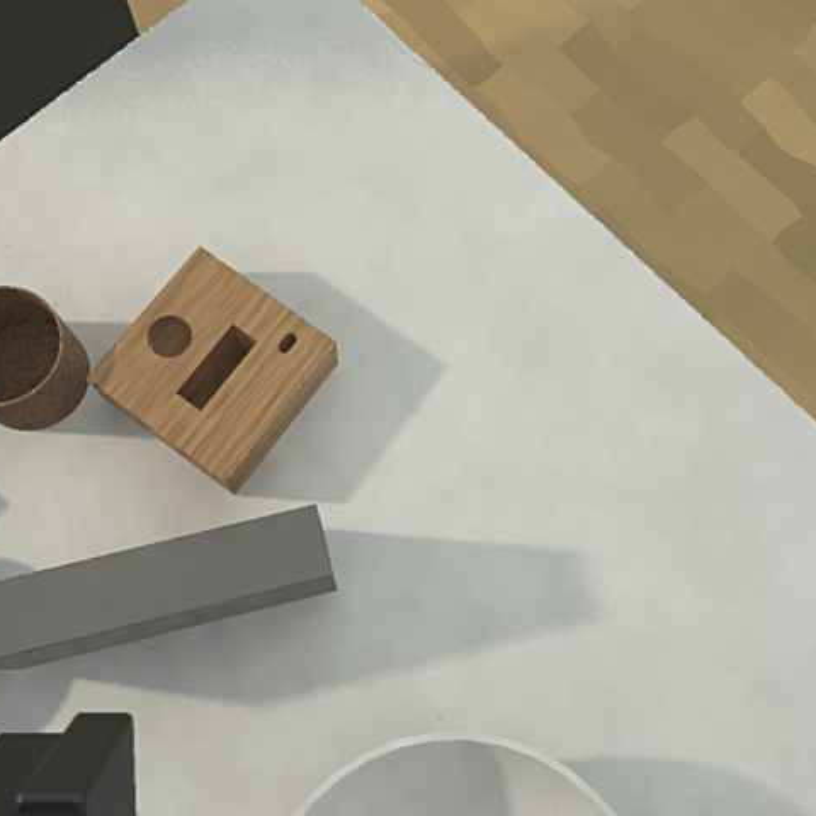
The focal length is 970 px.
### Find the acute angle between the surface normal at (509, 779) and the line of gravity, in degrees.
53

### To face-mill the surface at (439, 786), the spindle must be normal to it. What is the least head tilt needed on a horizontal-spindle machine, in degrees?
48

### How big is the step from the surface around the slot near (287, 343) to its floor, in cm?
1.0

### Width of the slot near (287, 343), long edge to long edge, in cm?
0.6

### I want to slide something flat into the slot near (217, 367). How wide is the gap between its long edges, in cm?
1.5

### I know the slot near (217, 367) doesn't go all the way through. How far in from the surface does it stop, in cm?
2.7

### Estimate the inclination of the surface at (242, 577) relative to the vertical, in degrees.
90

